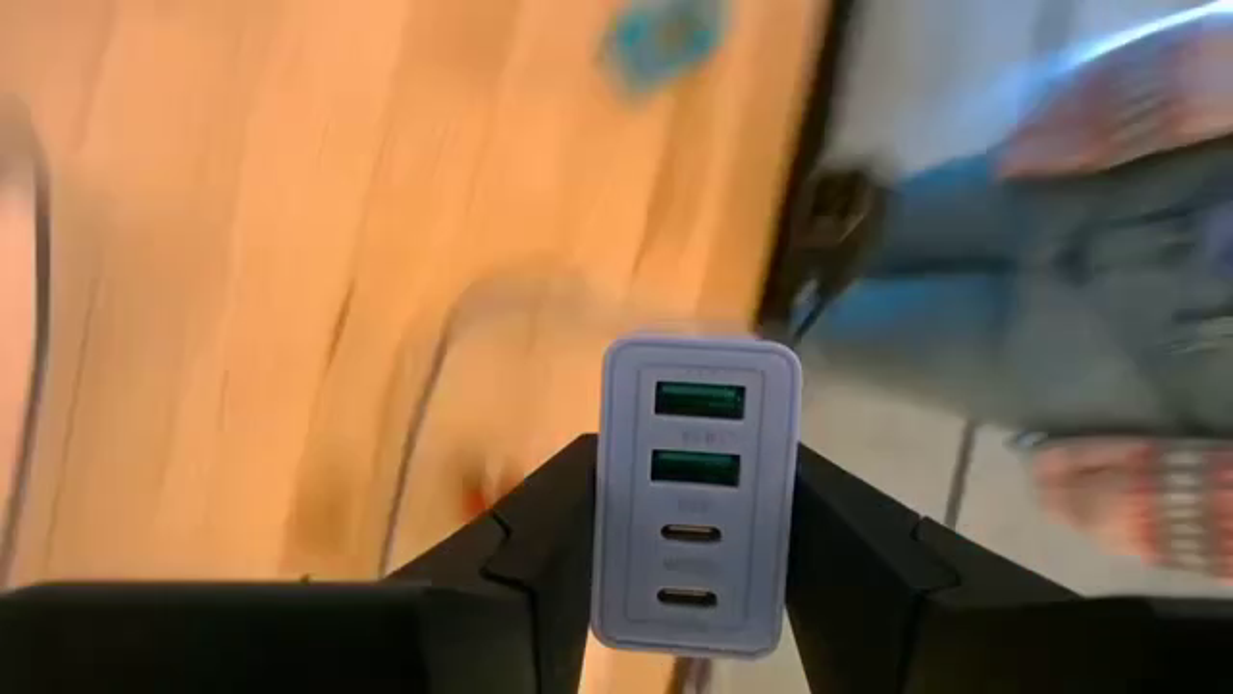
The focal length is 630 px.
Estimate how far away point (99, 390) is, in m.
0.232
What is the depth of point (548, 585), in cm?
6.4
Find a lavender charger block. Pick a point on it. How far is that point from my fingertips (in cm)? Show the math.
Where the fingertips would meet: pixel (680, 462), depth ≈ 11.0 cm
Lavender charger block: pixel (694, 490), depth ≈ 8.7 cm
Ahead = object depth - fingertip depth = 8.7 - 11.0 = -2.3 cm
Right of the fingertips ≈ 0.0 cm
Down from the fingertips ≈ 0.0 cm
Straight-line distance = √(ahead² + right² + down²) = √((-2.3)² + 0.0² + 0.0²) = 2.3 cm
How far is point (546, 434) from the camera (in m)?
0.327
